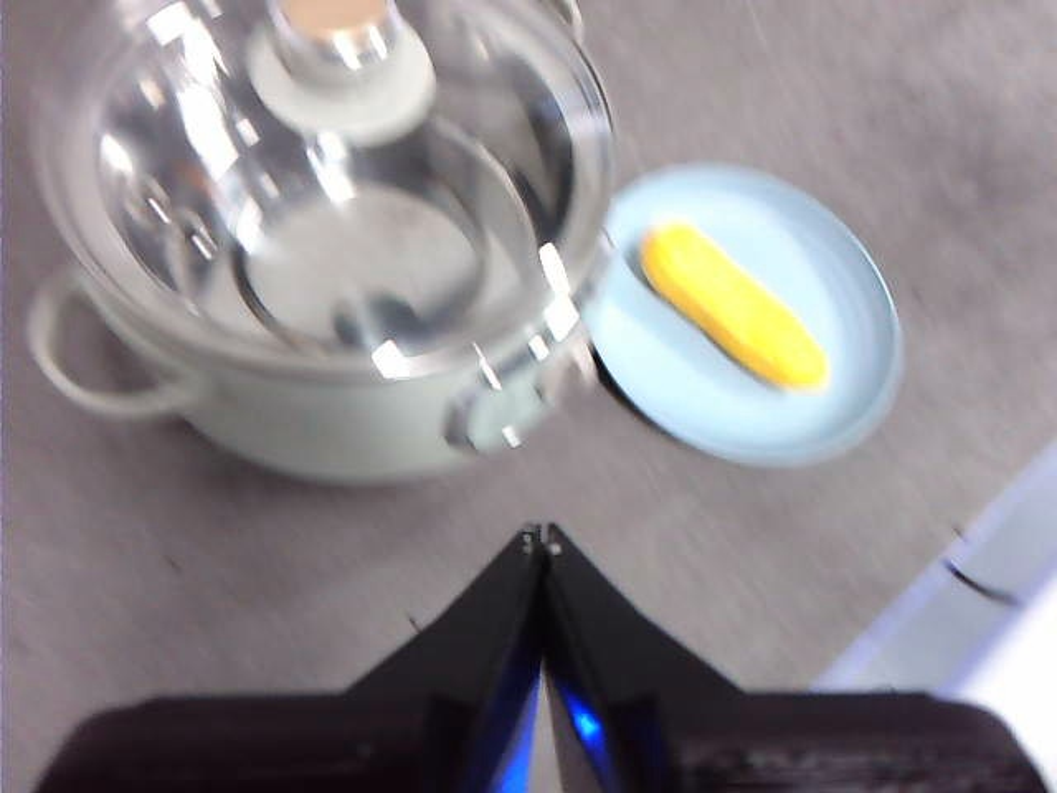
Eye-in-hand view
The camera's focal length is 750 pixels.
Prompt: Ignore everything else; how wide is the corn at 734,304 (inches)?
Response: 1.8

Prompt: What length does the corn at 734,304 have (inches)?
Response: 5.7

Prompt: Work out how far the plate at 826,413 is from the camera's viewpoint. Report lengths in inches.
Response: 18.0

Prompt: What distance is the bench at 199,579 from the camera at (inches)?
Response: 15.0

Prompt: Judging from the image, how far is the bench at 199,579 from the steamer at 314,397 (inches)?
Response: 5.9

Prompt: How much is the distance from the plate at 826,413 to the corn at 734,304 (inches)?
Response: 3.4

Prompt: Where along the depth axis is the corn at 734,304, counting from the camera (inches)?
Response: 17.9

